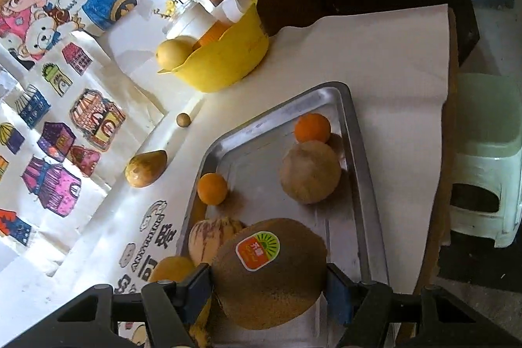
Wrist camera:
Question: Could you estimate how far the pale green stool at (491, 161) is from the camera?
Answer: Depth: 43.1 centimetres.

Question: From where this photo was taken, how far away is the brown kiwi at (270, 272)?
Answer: The depth is 11.7 centimetres.

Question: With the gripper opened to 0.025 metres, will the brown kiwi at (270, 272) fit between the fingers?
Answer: no

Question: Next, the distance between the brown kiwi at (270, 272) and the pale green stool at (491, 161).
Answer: That's roughly 53.9 centimetres.

